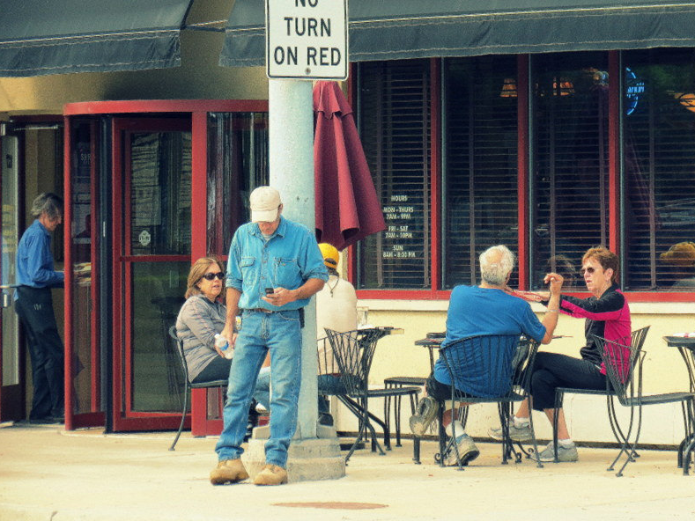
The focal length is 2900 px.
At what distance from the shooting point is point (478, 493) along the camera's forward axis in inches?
641

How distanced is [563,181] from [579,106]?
0.58m

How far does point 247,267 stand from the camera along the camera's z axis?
16.9 meters

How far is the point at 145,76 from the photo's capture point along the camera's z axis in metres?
23.4

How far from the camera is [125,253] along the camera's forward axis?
22610mm

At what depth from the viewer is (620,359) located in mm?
18515

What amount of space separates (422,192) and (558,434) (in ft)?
11.7

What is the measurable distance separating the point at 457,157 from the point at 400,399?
2.09 metres

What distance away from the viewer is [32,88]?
24.0 m

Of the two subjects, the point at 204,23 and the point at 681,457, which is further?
the point at 204,23

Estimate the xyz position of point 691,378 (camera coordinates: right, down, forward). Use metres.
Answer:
(2.21, 0.76, 18.59)

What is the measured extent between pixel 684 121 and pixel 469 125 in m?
1.92

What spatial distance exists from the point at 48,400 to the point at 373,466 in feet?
19.0

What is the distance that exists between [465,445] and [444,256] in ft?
12.7

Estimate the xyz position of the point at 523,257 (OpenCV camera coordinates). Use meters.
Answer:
(1.32, -0.02, 21.66)

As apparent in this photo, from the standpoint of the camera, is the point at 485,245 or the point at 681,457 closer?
the point at 681,457

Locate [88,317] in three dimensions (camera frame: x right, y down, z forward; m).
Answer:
(-2.04, 0.45, 22.78)

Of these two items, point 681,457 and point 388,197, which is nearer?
point 681,457

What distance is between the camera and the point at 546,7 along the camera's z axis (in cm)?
1950

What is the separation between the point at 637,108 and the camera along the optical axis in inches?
830

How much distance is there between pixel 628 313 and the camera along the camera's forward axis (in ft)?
62.8
